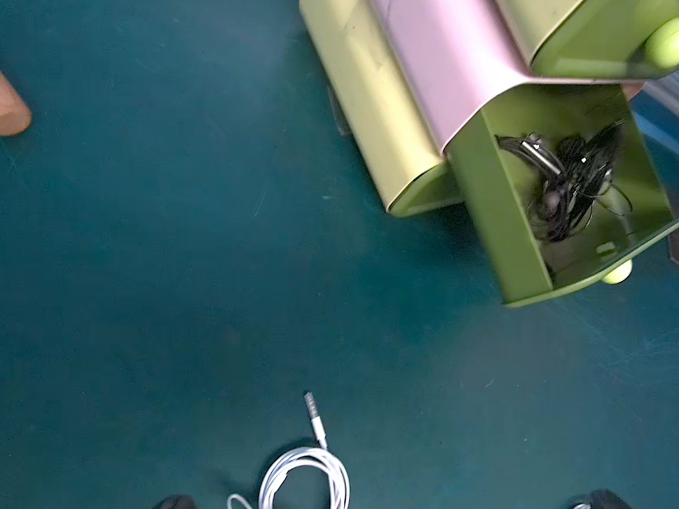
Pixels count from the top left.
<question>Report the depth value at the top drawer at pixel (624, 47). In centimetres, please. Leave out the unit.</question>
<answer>20.0</answer>
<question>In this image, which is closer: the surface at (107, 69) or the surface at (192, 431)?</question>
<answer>surface at (192, 431)</answer>
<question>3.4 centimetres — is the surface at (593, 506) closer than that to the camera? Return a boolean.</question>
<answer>false</answer>
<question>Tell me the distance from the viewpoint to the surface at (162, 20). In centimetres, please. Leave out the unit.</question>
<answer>31.3</answer>
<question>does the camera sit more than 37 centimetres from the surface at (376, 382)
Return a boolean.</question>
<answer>false</answer>
